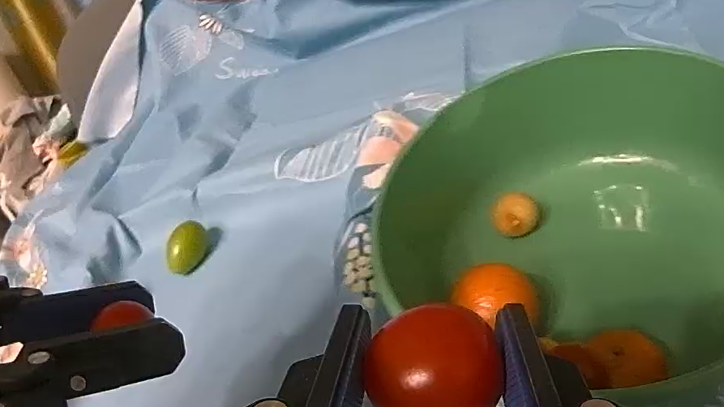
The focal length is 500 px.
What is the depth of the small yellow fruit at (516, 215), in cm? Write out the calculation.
Physical span ≈ 2.9 cm
Edges: (490, 215), (541, 215)
Span in pixels = 541 - 490 = 51 px
Distance = focal length * physical span / span in pixels = 500 * 2.9 / 51 = 28.4 cm
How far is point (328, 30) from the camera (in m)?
0.593
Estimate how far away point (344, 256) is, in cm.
28.3
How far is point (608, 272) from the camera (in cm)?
25.2
